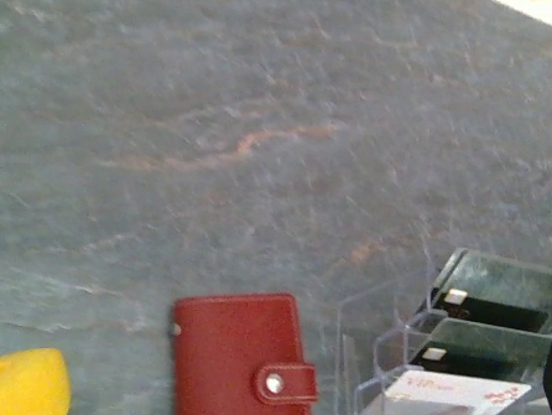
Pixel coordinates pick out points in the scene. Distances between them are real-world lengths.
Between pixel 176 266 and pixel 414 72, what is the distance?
290mm

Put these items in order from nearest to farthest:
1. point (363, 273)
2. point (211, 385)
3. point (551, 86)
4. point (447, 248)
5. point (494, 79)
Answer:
point (211, 385)
point (363, 273)
point (447, 248)
point (494, 79)
point (551, 86)

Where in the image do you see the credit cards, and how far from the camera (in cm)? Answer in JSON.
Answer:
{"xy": [453, 392], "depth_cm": 27.1}

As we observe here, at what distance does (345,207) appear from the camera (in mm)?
364

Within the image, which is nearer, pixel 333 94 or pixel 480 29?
pixel 333 94

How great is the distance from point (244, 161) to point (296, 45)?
4.98 inches

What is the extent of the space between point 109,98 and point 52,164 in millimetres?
60

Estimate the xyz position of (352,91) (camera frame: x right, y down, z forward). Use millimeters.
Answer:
(65, -100, 410)

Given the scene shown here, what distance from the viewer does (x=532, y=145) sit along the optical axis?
1.554 feet

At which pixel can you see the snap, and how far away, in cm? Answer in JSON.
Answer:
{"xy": [276, 383], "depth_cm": 27.9}

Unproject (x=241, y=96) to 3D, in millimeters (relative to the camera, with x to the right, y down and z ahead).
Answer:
(-26, -85, 367)

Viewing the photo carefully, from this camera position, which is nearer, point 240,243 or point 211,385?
point 211,385

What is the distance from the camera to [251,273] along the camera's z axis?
1.047ft

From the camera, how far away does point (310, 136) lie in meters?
0.376

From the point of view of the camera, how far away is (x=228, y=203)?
1.085 feet

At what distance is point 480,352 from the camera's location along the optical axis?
0.881 feet

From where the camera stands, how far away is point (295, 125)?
375 mm

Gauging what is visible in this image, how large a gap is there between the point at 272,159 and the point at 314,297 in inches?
4.07

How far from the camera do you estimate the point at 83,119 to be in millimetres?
315
